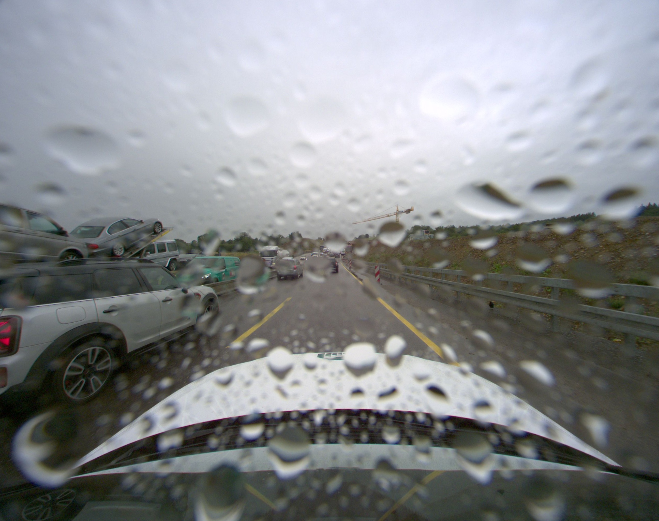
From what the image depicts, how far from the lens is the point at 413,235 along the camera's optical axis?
184 feet

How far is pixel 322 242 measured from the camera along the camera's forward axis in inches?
1059

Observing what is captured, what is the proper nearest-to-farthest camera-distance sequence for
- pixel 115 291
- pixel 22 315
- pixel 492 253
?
pixel 22 315 < pixel 115 291 < pixel 492 253

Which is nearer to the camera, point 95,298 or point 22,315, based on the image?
point 22,315

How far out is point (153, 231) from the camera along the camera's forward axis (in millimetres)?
12953

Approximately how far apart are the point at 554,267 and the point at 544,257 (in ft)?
3.38

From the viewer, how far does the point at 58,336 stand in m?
2.45

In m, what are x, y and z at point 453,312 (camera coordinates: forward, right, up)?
(7.13, 3.45, -1.51)

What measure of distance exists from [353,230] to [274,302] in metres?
7.81

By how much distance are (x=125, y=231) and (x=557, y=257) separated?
21735mm

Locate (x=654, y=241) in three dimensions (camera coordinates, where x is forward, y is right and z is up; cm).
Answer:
(966, 1253, 70)

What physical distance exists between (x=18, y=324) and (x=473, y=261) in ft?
73.9

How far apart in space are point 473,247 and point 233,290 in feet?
69.0

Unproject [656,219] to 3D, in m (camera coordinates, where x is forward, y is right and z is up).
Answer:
(10.84, 14.15, 1.71)

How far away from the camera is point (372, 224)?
49.3 feet

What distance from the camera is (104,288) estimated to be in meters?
3.06

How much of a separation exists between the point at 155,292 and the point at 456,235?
1235 inches

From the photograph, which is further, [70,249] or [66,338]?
[70,249]

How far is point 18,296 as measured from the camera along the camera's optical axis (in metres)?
2.23

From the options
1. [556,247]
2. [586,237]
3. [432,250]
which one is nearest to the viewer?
[586,237]

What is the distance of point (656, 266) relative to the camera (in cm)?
851

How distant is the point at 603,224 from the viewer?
13027 millimetres

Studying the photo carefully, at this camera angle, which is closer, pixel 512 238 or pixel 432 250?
pixel 512 238
